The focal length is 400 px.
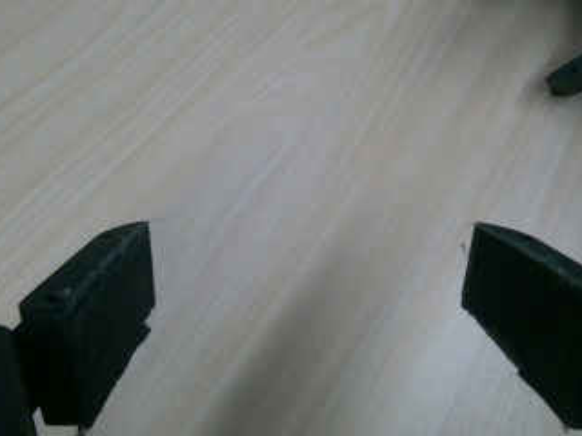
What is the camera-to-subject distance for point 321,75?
0.226 meters

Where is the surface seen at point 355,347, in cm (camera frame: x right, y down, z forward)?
(2.7, 5.4, 16.6)

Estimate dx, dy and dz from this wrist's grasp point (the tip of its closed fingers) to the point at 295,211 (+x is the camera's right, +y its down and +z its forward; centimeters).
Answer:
(-0.3, -1.1, 7.6)

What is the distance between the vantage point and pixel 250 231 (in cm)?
18.4

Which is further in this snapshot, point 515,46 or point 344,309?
point 515,46

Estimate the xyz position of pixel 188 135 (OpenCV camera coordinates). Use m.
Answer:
(-0.054, -0.043, 0.205)

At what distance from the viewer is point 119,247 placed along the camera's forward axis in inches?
3.19

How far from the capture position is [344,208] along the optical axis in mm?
192

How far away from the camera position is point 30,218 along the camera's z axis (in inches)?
7.14

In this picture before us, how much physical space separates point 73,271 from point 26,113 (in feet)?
0.595

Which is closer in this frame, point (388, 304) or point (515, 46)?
point (388, 304)

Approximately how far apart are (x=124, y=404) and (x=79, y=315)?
4.31 inches

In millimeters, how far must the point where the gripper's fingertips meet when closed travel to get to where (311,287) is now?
66

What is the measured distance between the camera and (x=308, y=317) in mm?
170

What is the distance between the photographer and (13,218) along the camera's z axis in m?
0.181

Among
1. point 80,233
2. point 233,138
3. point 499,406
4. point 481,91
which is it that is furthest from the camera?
point 481,91

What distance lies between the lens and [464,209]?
0.194 metres

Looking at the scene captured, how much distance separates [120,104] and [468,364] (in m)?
0.211

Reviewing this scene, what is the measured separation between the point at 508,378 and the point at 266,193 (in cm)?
13.0

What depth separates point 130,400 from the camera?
153 mm

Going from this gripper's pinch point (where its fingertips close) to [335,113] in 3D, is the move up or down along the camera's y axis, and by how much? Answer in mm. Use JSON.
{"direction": "up", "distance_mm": 64}

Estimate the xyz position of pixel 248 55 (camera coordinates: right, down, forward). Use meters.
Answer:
(-0.025, -0.095, 0.230)

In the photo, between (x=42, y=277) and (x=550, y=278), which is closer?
(x=550, y=278)

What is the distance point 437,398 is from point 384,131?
0.129 metres

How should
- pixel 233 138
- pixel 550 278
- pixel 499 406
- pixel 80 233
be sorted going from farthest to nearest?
pixel 233 138
pixel 80 233
pixel 499 406
pixel 550 278

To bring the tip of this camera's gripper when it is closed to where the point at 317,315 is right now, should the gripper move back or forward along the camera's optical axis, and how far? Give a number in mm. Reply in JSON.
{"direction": "forward", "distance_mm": 56}

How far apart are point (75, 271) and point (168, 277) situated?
105 mm
